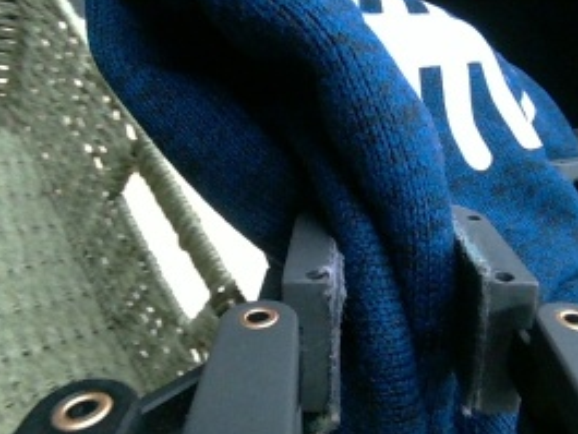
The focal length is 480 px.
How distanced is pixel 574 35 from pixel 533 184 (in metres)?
1.278

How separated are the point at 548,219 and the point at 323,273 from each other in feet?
0.419

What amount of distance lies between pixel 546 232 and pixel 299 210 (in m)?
0.113

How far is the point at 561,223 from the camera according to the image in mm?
169

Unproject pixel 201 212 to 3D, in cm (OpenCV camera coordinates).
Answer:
(-6.9, -0.3, 39.2)

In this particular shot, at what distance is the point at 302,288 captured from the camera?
7.5cm

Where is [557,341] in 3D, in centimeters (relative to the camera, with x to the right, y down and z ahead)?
(3.7, 1.7, 6.1)

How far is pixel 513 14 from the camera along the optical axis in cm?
127.6

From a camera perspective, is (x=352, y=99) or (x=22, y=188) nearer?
(x=352, y=99)

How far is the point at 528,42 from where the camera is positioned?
1252 mm

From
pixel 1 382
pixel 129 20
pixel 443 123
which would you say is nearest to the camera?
pixel 129 20

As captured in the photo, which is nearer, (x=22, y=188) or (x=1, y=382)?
(x=1, y=382)

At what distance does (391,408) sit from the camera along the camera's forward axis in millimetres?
83

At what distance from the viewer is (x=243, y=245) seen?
393mm

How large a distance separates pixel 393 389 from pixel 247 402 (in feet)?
0.123

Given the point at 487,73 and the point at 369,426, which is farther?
the point at 487,73

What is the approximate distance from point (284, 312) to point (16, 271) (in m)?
0.264

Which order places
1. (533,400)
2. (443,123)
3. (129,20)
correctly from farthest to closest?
1. (443,123)
2. (129,20)
3. (533,400)

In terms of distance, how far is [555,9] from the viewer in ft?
3.893

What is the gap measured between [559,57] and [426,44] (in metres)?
1.290

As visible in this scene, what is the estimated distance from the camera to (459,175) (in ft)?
0.506

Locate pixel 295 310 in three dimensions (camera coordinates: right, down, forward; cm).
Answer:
(0.1, 1.5, 7.6)

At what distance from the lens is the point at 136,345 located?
27.8 cm
